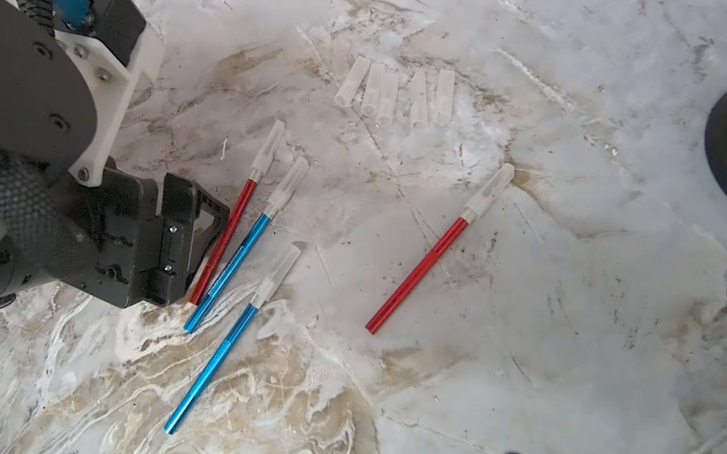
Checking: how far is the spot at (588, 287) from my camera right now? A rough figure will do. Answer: 12 in
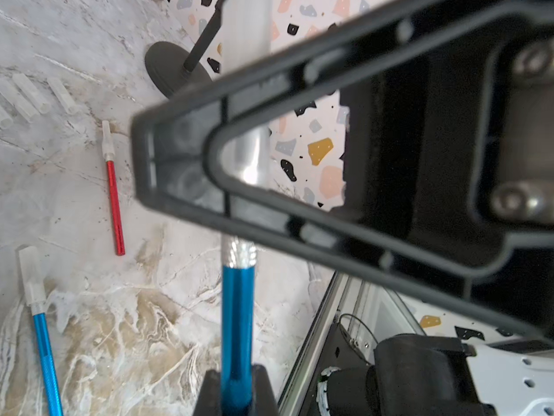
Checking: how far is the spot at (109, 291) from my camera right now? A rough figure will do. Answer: 9 in
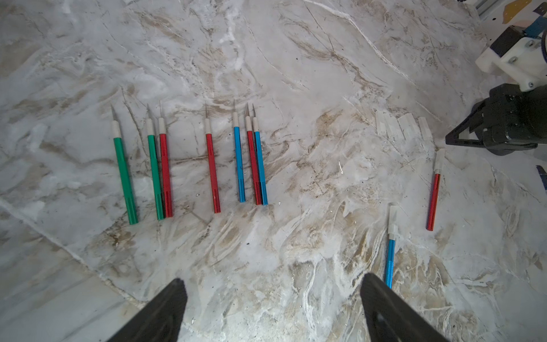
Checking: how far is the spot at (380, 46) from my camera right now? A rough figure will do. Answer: 15 in
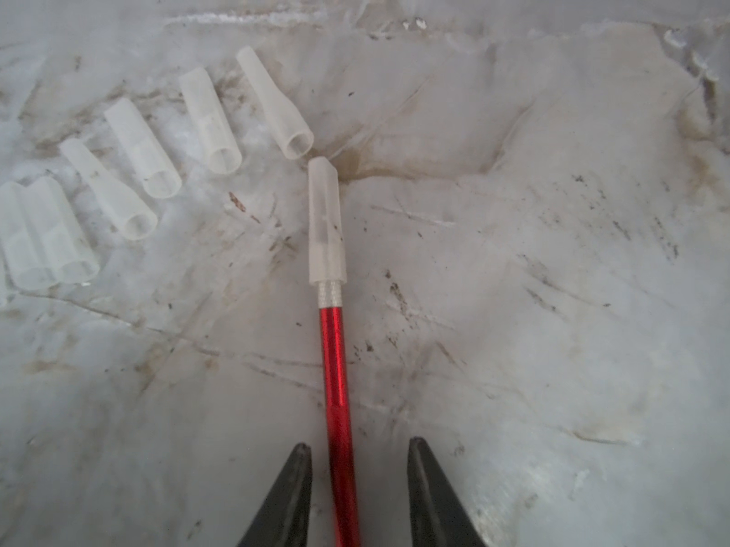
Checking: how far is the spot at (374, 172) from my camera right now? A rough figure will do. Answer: 4 in
